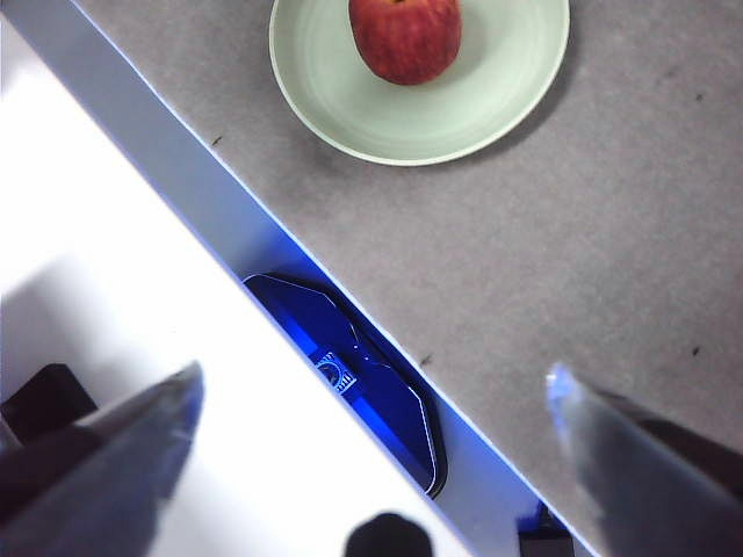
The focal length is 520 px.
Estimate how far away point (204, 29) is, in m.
0.402
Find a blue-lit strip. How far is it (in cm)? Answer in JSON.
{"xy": [348, 361], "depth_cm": 97.5}
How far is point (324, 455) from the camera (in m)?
0.335
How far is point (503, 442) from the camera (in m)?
0.327
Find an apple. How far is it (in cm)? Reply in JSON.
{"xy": [405, 35], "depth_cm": 30.4}
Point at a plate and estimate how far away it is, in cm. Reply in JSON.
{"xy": [487, 100], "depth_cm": 35.8}
